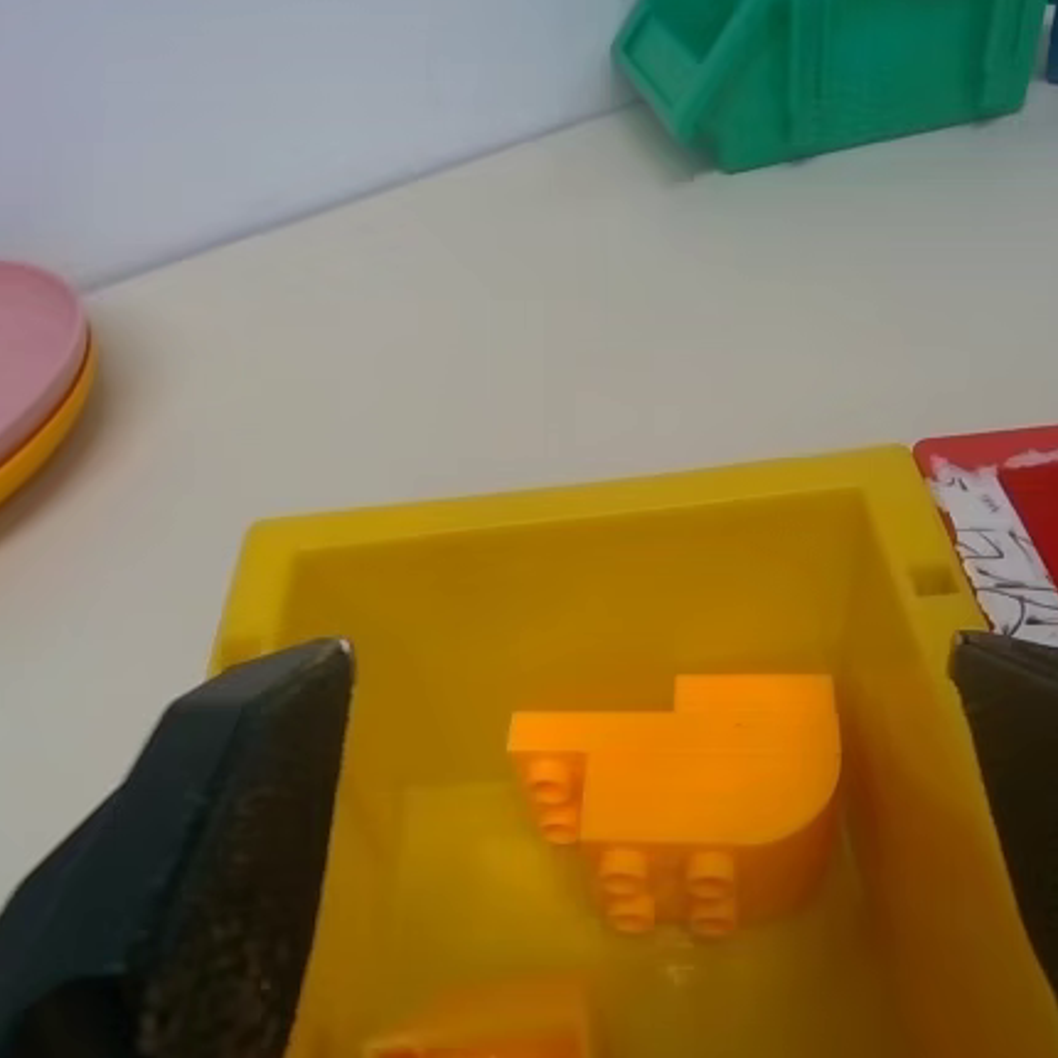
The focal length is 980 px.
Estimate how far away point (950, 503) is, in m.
0.178
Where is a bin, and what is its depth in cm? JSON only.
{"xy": [549, 540], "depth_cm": 19.0}
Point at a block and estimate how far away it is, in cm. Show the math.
Position in the image: (690, 788)
Edge pixels: (532, 805), (832, 805)
Size in the image = 832 − 532 = 300 px
Actual size ≈ 6.1 cm
Distance from the camera = focal length × actual size / size in the image = 980 × 6.1 / 300 = 19.9 cm
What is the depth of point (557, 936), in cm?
20.7
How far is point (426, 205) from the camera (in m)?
0.520
